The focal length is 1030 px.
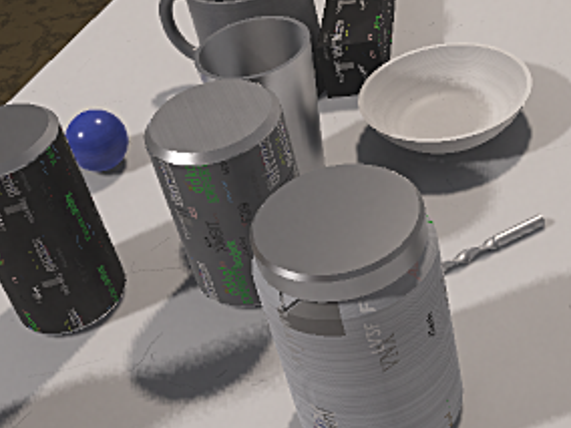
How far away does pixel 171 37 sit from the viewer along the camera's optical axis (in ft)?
2.505

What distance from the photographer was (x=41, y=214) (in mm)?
546

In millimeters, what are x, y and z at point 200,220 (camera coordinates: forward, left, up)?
(543, 45, -3)

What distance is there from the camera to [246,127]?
0.525 m

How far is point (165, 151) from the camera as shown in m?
0.525

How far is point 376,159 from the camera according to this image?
2.178 feet

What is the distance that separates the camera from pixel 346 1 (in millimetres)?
744

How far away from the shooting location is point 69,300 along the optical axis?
58.2 cm

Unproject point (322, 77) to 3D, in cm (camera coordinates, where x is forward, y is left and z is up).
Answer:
(73.4, -2.7, 9.8)

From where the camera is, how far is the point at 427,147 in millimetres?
625

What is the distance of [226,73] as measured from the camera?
63.4 centimetres
